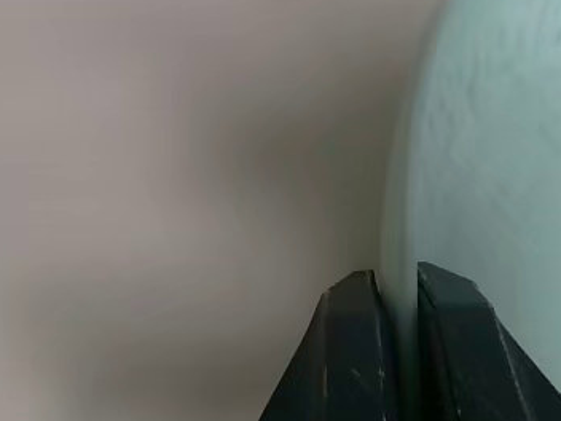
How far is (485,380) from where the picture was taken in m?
0.065

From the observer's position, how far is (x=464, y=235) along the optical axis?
116 mm

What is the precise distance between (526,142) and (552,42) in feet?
0.093

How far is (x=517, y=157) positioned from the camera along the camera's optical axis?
12.6 centimetres

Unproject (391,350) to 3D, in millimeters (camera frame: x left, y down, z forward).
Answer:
(-13, 17, 74)

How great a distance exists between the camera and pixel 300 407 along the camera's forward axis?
0.215 feet

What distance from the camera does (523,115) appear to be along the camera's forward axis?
5.14 inches

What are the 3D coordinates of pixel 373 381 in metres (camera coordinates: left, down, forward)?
(-0.010, 0.018, 0.066)

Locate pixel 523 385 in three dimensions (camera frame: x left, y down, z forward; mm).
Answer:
(-27, 19, 66)

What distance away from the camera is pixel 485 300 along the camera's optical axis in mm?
77

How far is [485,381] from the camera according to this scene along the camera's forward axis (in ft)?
0.213

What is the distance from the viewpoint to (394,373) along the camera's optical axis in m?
0.072

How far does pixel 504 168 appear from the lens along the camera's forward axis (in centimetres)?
12.5
